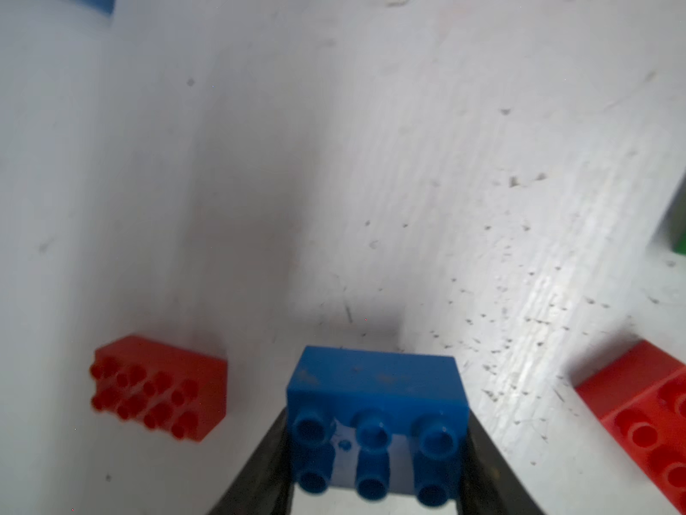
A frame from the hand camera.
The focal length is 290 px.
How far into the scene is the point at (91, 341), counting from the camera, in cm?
around 18.9 centimeters
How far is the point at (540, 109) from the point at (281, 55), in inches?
around 4.2 inches
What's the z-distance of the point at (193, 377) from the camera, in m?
around 0.145 meters
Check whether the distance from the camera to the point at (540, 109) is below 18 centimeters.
yes
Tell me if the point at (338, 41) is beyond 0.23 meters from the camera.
no
